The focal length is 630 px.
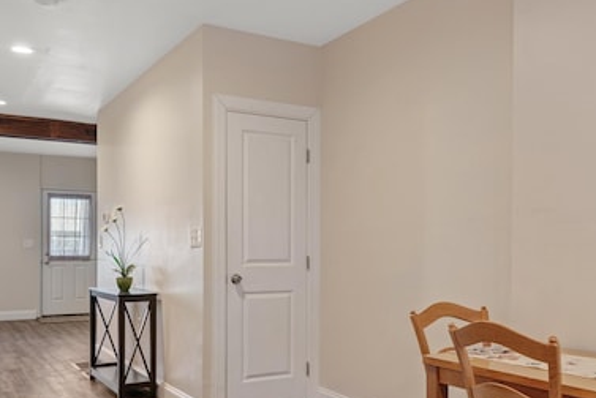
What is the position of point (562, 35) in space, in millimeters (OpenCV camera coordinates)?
(1075, -663, 2551)

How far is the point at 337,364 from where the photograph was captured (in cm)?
411

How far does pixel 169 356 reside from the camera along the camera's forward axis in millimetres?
4581

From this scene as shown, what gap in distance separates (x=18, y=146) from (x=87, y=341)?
3.23 meters

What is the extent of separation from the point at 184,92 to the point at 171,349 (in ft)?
6.00

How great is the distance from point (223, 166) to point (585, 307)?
2.45 m

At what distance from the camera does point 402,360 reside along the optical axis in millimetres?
3499

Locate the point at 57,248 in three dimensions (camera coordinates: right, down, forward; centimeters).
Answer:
(-365, 78, 984)

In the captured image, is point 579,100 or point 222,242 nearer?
point 579,100

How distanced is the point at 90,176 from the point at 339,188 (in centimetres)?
689

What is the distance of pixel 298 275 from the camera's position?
170 inches

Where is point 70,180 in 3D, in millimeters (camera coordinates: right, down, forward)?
(-3485, -259, 9997)

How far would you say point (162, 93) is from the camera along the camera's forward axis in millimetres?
4893

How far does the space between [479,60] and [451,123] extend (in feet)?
1.12

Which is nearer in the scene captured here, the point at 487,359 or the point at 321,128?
the point at 487,359

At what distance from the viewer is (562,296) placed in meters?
2.47

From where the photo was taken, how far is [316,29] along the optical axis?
416 centimetres

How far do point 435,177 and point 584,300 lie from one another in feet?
3.76

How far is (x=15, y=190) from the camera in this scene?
9.69 meters

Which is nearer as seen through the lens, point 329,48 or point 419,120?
point 419,120

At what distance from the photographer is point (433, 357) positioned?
7.49 feet

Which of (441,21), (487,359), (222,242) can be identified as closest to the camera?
(487,359)

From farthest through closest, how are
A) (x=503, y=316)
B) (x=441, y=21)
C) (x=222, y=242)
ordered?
(x=222, y=242) > (x=441, y=21) > (x=503, y=316)
